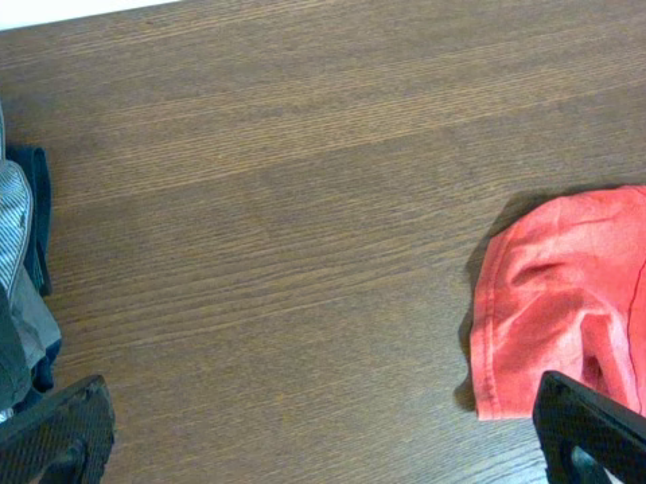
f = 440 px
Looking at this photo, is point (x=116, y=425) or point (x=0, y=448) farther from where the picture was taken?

point (x=116, y=425)

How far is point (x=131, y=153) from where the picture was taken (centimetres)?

approx. 31.1 cm

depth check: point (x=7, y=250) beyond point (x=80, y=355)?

no

